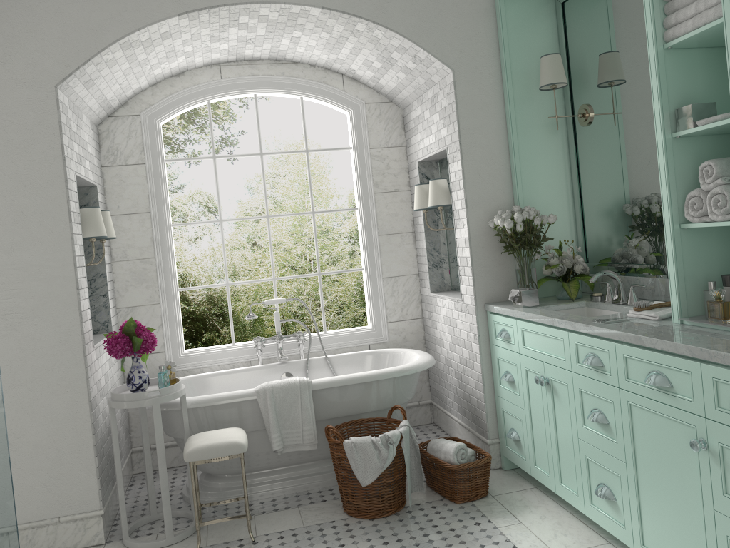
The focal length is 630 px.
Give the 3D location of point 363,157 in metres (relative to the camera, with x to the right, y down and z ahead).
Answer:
(-0.02, -0.77, 5.39)

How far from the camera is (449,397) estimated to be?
503cm

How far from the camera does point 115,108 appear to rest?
4906 millimetres

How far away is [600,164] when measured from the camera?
4090mm

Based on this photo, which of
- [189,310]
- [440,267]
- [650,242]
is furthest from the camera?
[189,310]

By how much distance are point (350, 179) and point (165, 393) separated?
7.19 m

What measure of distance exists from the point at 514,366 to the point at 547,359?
461mm

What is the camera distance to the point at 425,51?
167 inches

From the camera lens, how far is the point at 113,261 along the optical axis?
4.95 meters

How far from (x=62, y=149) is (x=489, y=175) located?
8.92 feet

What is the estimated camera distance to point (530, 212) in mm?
4031

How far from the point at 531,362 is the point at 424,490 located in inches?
42.1

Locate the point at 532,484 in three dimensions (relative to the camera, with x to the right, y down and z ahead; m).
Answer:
(1.07, 1.51, 4.03)

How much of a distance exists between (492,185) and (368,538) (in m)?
2.37

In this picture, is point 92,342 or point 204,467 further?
point 204,467

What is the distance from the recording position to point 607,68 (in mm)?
3925

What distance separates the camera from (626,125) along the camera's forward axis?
379cm

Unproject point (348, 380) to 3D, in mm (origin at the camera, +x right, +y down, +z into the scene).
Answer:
(-107, 891, 4226)

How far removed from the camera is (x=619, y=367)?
9.49 feet

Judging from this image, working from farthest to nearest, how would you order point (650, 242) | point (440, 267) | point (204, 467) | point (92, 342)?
1. point (440, 267)
2. point (204, 467)
3. point (92, 342)
4. point (650, 242)

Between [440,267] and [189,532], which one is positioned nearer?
[189,532]

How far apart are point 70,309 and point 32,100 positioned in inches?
49.2
